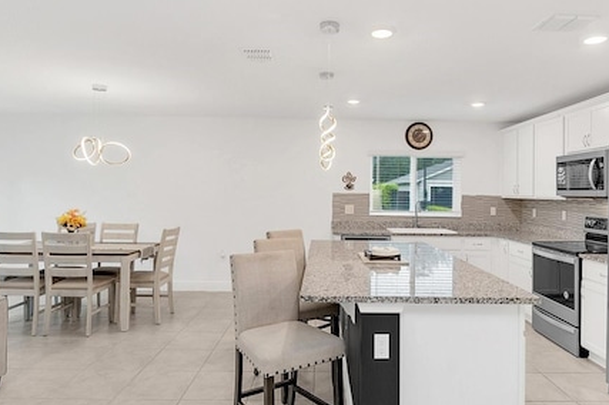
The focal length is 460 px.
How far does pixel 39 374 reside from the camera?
3543 millimetres

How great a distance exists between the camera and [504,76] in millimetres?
3858

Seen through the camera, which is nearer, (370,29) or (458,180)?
(370,29)

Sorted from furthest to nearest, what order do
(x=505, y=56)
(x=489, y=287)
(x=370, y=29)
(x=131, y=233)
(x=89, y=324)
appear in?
(x=131, y=233)
(x=89, y=324)
(x=505, y=56)
(x=370, y=29)
(x=489, y=287)

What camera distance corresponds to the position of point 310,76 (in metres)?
3.96

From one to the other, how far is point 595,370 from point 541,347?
22.1 inches

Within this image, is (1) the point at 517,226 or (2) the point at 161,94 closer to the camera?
(2) the point at 161,94

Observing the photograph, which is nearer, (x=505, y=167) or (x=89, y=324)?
(x=89, y=324)

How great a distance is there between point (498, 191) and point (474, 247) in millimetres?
1139

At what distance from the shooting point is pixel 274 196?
21.0 ft

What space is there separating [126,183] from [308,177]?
8.23 ft

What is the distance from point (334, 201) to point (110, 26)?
13.0 ft

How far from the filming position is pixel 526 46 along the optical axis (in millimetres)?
3058

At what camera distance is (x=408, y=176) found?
6415 mm

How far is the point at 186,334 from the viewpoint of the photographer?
4.49 meters

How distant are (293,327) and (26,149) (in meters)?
5.71

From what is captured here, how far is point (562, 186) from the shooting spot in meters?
4.43

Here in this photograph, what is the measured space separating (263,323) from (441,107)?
12.3 feet

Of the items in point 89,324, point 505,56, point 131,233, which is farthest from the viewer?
point 131,233

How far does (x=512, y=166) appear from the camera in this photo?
19.1ft

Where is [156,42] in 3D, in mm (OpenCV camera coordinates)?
(-1009, -1101, 3181)

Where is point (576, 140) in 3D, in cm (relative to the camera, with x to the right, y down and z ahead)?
(266, -61, 436)

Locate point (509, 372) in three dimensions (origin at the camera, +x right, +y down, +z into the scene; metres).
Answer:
(0.97, 0.80, 2.15)
